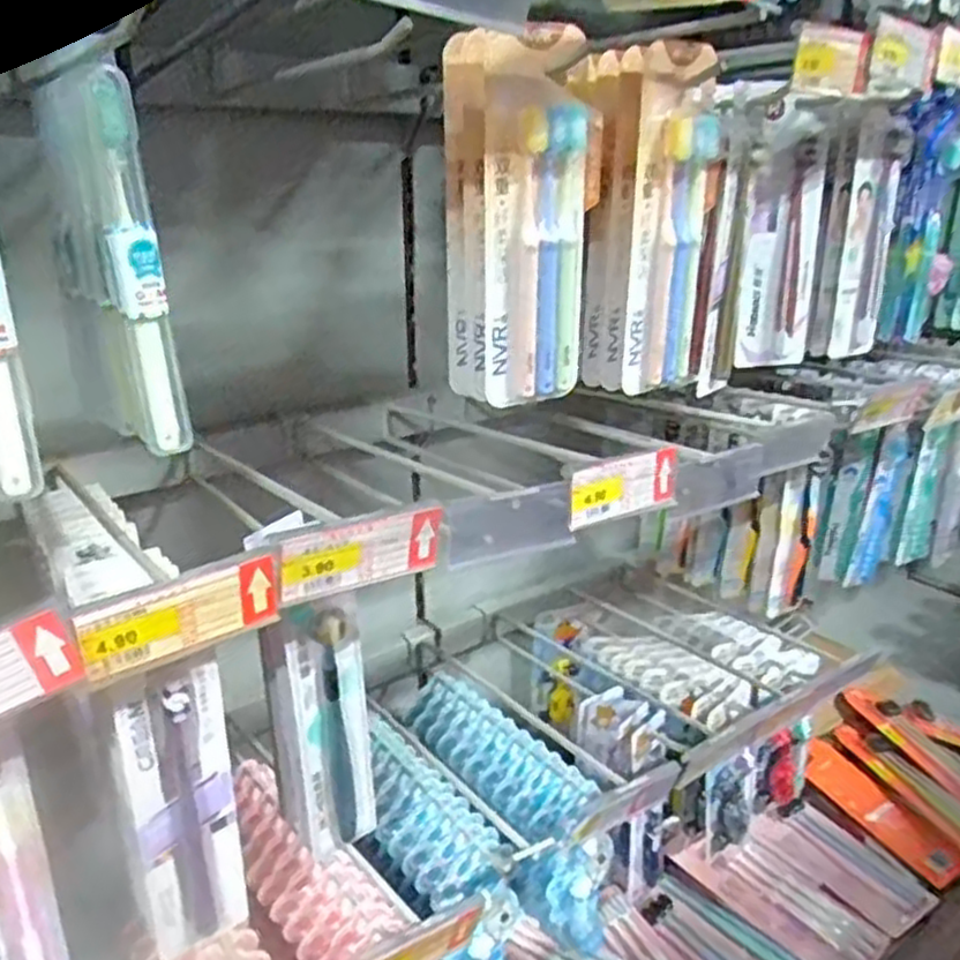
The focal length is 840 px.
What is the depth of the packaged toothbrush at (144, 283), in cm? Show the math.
Opposite edges: (104, 63), (174, 456)
Physical size across the view ≈ 20.9 cm
Size in the image = √((174 - 104)² + (456 - 63)²) = 399 px
Distance from the camera = focal length × physical size / size in the image = 840 × 20.9 / 399 = 44.0 cm
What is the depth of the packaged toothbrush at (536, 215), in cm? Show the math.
Opposite edges: (536, 29), (536, 401)
Physical size across the view ≈ 24.3 cm
Size in the image = 401 - 29 = 372 px
Distance from the camera = focal length × physical size / size in the image = 840 × 24.3 / 372 = 54.9 cm
